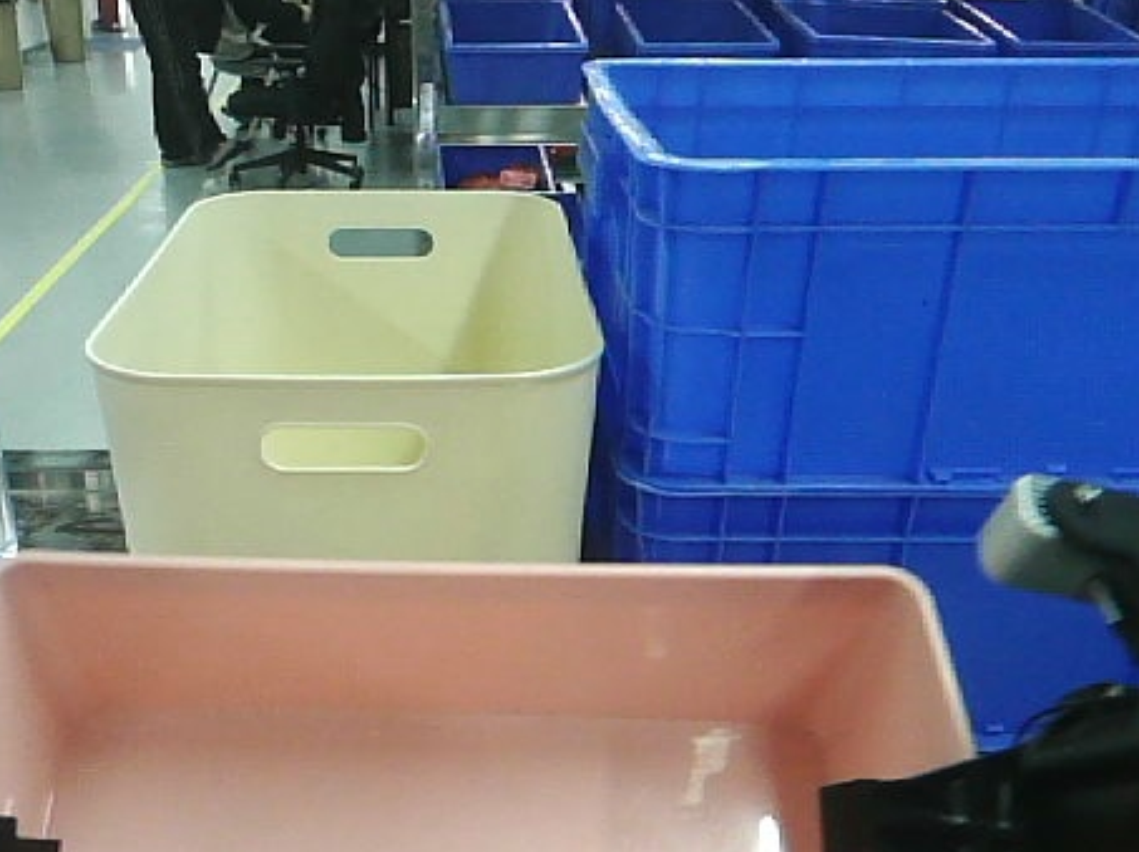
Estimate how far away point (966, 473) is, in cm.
61.3
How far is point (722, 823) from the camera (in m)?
0.474
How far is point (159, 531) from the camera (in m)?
0.605
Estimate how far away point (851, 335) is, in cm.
58.4
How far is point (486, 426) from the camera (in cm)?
57.5
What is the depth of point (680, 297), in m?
0.576
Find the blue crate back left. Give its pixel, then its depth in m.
(509, 54), 3.040 m
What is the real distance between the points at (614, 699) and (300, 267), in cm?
51.8
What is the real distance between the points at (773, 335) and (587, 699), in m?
0.207
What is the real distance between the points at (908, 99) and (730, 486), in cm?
38.4
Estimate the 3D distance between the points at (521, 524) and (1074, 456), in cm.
27.6
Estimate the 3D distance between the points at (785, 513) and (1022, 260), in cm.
15.9
